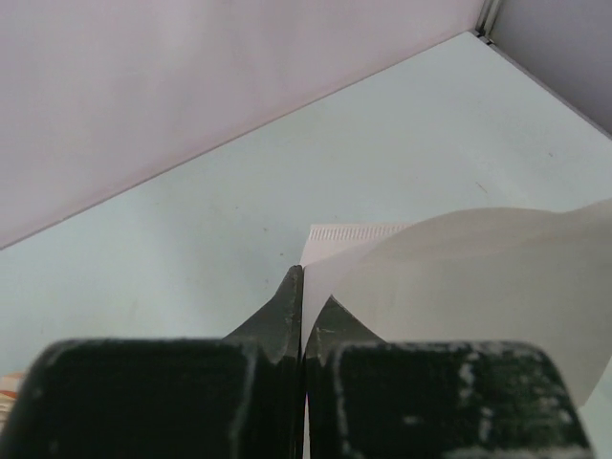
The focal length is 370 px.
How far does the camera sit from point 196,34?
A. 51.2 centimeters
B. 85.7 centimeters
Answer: A.
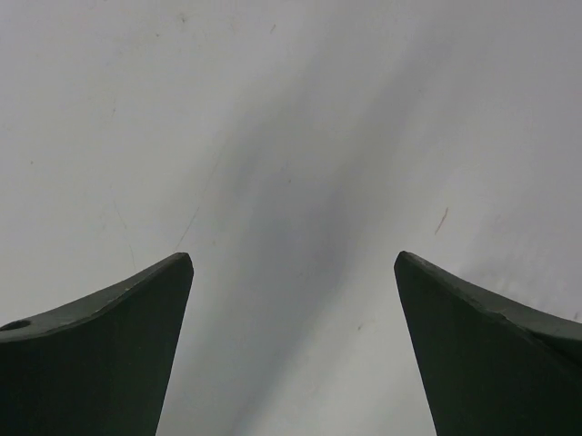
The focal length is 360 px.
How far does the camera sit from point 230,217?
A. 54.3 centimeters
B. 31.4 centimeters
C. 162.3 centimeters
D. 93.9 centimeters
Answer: B.
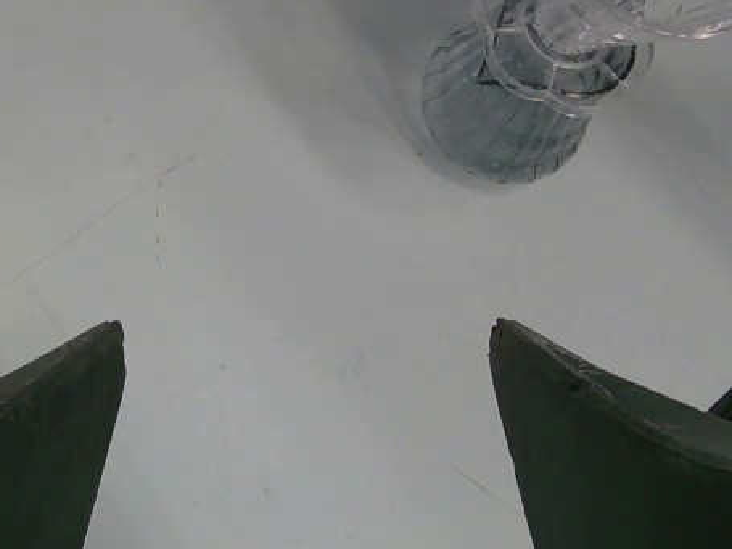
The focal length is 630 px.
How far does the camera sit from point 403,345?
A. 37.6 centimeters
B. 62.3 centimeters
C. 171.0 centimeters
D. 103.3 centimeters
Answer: A.
